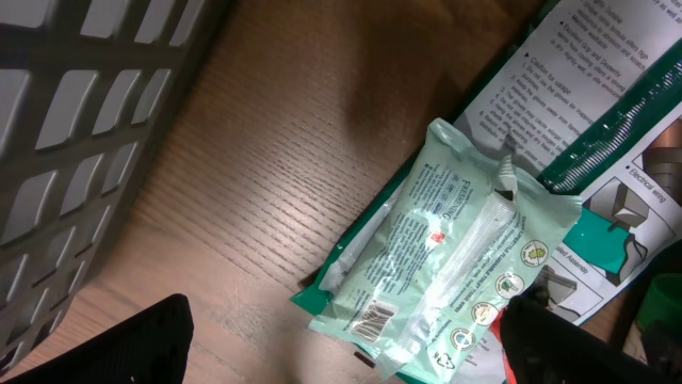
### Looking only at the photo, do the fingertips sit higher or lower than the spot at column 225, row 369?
Higher.

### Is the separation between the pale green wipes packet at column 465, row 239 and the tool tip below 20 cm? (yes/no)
Yes.

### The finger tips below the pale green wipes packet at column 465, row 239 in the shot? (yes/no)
Yes.

